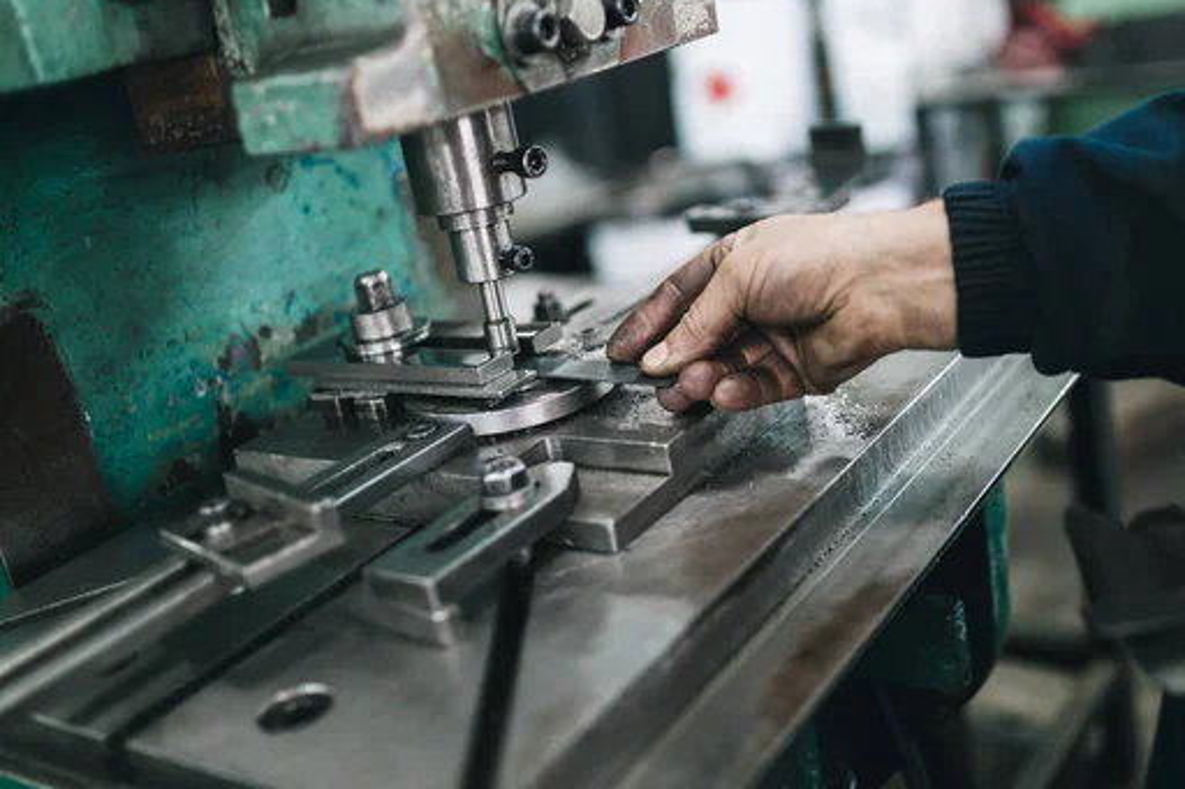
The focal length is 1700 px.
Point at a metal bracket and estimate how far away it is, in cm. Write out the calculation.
Pixel: (461, 558)
Edge pixels: (371, 621), (572, 477)
Size in the image = sqrt((572 - 371)**2 + (621 - 477)**2) = 247 px
Real size ~ 10.1 cm
Depth = focal length * real size / size in the image = 1700 * 10.1 / 247 = 69.5 cm
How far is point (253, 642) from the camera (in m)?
0.729
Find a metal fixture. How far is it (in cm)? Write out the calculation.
Pixel: (475, 204)
Edge pixels: (457, 121), (505, 352)
Size in the image = sqrt((505 - 457)**2 + (352 - 121)**2) = 236 px
Real size ~ 10.7 cm
Depth = focal length * real size / size in the image = 1700 * 10.7 / 236 = 77.1 cm
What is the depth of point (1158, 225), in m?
0.783
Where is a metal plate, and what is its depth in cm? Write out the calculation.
Pixel: (413, 373)
Edge pixels: (285, 366), (533, 375)
Size in the image = sqrt((533 - 285)**2 + (375 - 366)**2) = 248 px
Real size ~ 12.0 cm
Depth = focal length * real size / size in the image = 1700 * 12.0 / 248 = 82.3 cm
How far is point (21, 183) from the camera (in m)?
0.817
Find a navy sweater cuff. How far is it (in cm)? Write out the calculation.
Pixel: (991, 269)
Edge pixels: (977, 183), (1003, 352)
Size in the image = sqrt((1003 - 977)**2 + (352 - 183)**2) = 171 px
Real size ~ 8.1 cm
Depth = focal length * real size / size in the image = 1700 * 8.1 / 171 = 80.5 cm
